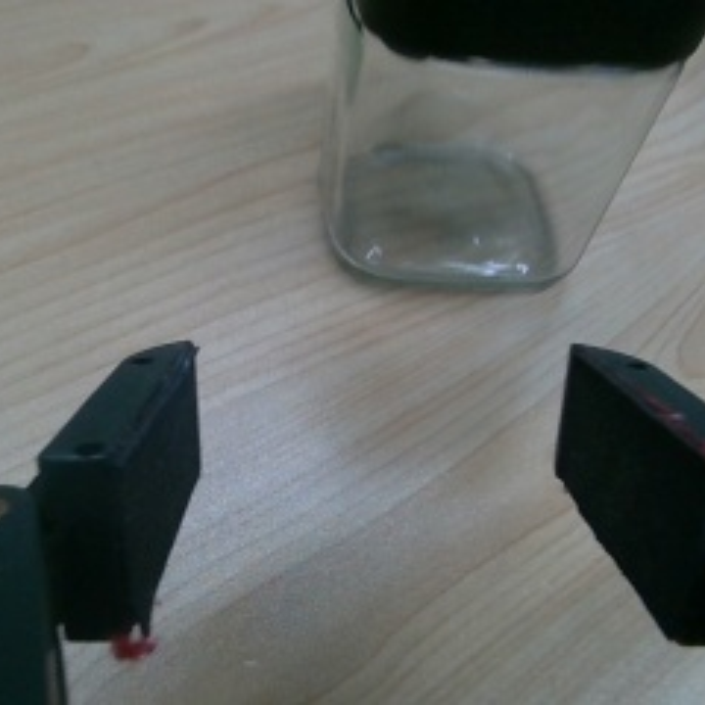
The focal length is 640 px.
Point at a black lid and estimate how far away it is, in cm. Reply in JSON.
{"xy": [465, 36], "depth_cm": 12.7}
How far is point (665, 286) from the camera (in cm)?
18.6
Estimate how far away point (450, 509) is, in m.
0.137
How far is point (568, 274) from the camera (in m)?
0.185
